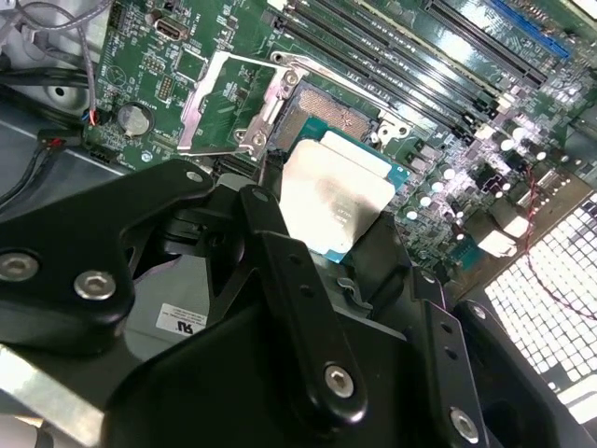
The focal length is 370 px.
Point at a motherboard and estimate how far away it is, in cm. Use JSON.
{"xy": [467, 92], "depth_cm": 23.1}
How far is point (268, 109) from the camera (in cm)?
23.5
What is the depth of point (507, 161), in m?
0.259
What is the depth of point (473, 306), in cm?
11.7
